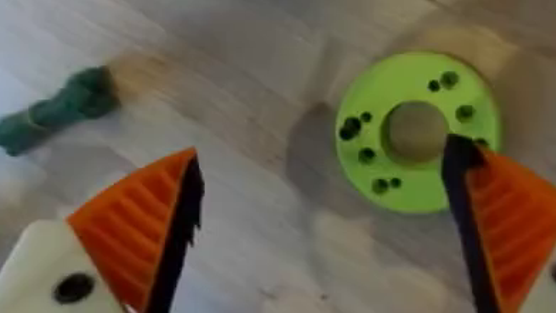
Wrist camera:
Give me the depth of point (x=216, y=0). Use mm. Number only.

348

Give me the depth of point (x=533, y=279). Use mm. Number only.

113

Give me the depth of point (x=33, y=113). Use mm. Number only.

393

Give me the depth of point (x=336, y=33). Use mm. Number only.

319

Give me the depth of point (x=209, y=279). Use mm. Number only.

378

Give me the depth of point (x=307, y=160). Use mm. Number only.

338

